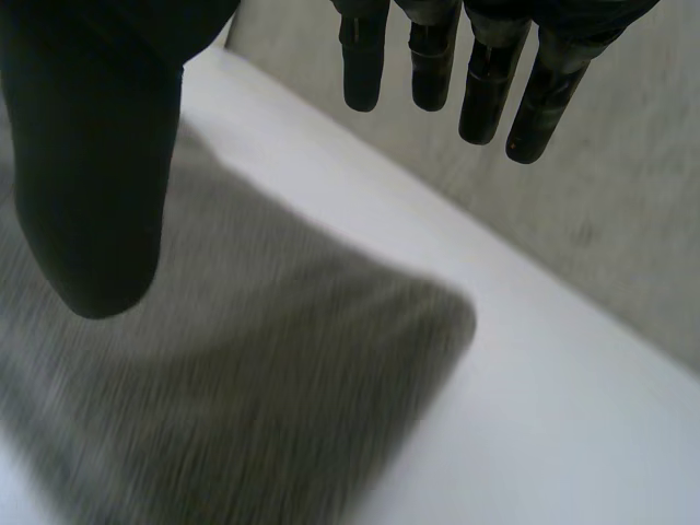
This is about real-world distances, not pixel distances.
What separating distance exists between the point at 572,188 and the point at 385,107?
0.321 meters

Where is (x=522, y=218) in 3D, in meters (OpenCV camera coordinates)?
(0.255, -0.059, 0.622)

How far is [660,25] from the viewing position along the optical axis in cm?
50.1

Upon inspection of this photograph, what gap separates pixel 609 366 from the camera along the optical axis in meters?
0.486

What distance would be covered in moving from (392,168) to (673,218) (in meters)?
0.382

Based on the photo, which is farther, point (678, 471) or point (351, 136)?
point (351, 136)

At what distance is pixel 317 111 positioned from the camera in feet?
2.591

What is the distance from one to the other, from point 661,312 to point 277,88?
70.6cm

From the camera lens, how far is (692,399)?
49.3 centimetres

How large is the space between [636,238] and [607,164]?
0.334 feet

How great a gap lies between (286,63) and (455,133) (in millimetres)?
377

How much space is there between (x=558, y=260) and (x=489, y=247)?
0.100 meters

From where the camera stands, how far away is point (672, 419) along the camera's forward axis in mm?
455

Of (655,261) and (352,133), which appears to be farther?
(352,133)

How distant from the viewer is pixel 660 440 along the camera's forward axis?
0.426 meters

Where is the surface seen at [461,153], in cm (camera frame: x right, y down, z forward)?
(17.6, -16.1, 65.9)

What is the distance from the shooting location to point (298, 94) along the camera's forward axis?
2.684ft

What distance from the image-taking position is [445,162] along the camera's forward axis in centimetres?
67.5

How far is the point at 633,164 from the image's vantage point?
53.5 cm

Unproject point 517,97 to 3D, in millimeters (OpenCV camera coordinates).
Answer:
(241, -226, 601)
